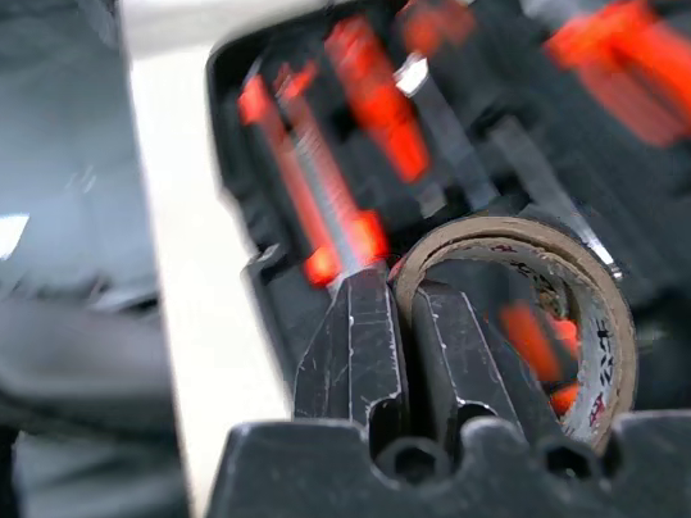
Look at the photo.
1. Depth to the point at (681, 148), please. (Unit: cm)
20.0
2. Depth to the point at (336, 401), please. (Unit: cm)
6.2
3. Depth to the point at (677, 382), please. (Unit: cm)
15.6
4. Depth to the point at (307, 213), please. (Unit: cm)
20.7
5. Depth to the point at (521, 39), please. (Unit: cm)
23.8
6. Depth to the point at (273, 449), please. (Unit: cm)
5.2
